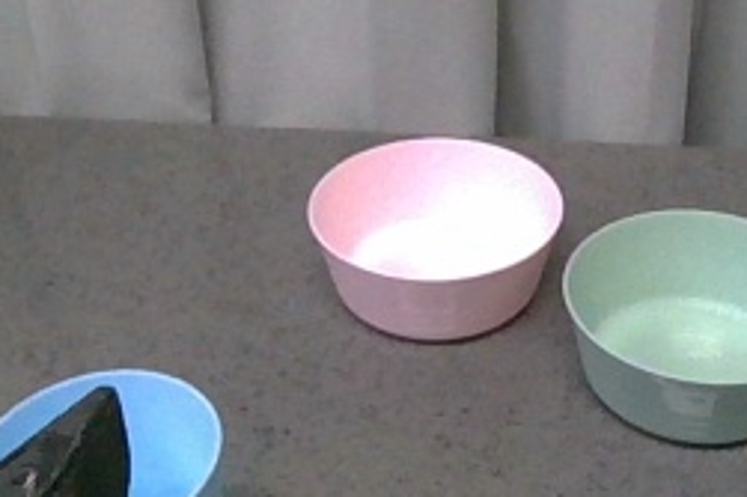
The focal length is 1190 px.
Query: Give me the width of the pink round bowl seen at (435, 230), please. [cm] Number only.
Result: 11.2
Query: Find the real distance, not the image one, between the pale green round bowl seen at (706, 316) and the pink round bowl seen at (435, 230). [cm] Number only.
Result: 14.7
Query: If I'm looking through this camera, how far away is the pale green round bowl seen at (706, 316), in cm? Number only.
Result: 55.1
